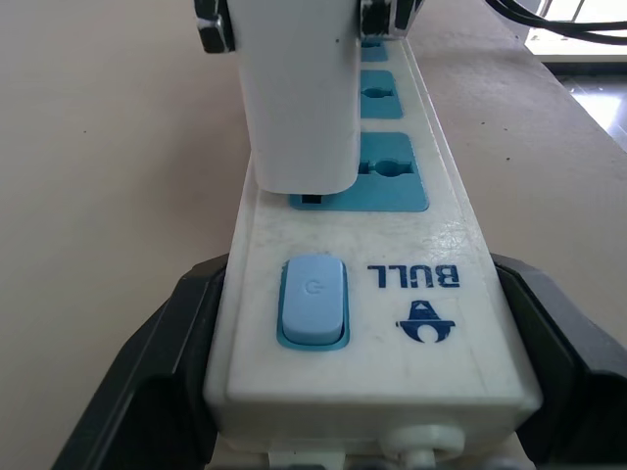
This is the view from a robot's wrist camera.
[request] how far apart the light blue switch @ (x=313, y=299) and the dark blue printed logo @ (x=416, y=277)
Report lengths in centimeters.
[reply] 2.3 centimeters.
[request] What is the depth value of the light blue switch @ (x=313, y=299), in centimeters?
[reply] 7.3 centimeters.
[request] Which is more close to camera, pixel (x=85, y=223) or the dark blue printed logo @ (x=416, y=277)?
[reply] The dark blue printed logo @ (x=416, y=277).
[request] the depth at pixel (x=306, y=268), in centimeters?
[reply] 7.8 centimeters.
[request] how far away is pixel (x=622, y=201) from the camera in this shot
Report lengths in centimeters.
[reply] 14.3 centimeters.
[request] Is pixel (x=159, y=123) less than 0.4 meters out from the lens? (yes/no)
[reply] Yes.
